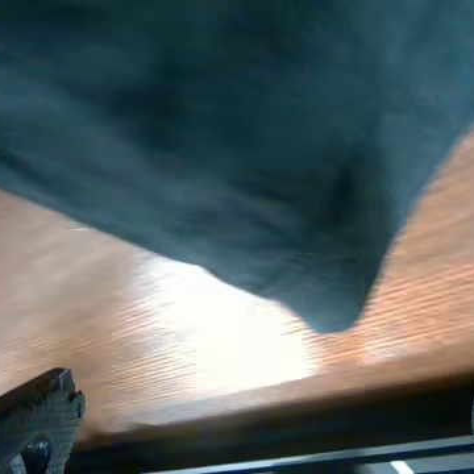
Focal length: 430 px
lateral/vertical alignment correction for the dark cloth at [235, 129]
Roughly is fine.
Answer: Left by 10 millimetres, then up by 51 millimetres.
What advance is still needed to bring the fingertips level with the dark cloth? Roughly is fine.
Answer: 35 millimetres.
